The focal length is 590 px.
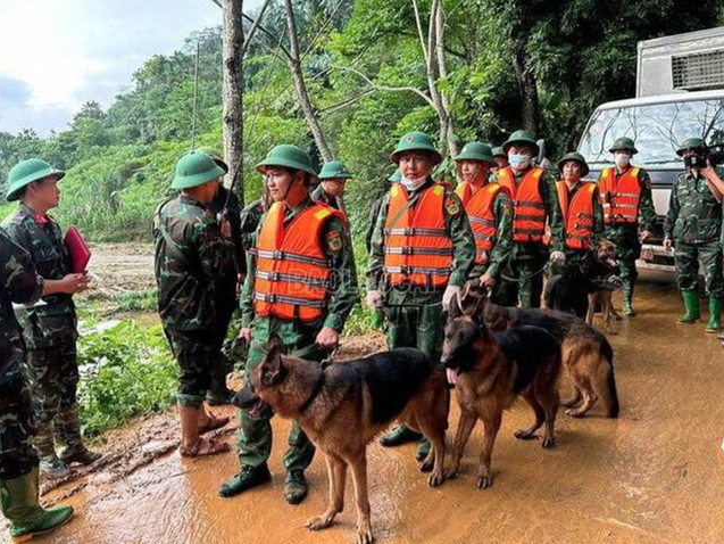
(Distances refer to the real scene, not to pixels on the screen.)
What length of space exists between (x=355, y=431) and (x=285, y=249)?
3.95ft

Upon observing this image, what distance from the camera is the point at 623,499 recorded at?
12.0 ft

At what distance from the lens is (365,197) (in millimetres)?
17563

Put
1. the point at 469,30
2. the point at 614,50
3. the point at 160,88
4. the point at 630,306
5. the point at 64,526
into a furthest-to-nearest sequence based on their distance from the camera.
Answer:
1. the point at 160,88
2. the point at 469,30
3. the point at 614,50
4. the point at 630,306
5. the point at 64,526

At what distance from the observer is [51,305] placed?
4.17 meters

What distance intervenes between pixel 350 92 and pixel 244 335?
47.5 ft

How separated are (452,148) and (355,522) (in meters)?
9.03

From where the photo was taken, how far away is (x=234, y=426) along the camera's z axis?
5.09 meters

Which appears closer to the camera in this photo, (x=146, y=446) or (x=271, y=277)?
(x=271, y=277)

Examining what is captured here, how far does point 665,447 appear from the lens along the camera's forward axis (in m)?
4.34

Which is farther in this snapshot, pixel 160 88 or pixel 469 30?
pixel 160 88

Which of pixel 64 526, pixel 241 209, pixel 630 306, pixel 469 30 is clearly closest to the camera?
pixel 64 526

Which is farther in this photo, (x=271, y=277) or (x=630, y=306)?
(x=630, y=306)

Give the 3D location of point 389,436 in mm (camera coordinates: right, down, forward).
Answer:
(215, 1291, 4625)

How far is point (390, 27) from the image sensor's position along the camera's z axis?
46.8ft

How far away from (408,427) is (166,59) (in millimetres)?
41060

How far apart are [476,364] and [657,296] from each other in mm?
6447

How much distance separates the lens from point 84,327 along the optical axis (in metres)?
6.80

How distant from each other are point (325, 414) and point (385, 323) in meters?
1.64

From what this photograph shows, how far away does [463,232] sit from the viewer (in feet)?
13.9

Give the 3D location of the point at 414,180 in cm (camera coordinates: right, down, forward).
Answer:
(39, -67, 433)

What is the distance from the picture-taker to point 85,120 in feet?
139

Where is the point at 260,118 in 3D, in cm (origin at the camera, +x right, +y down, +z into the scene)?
(-246, -372, 1431)
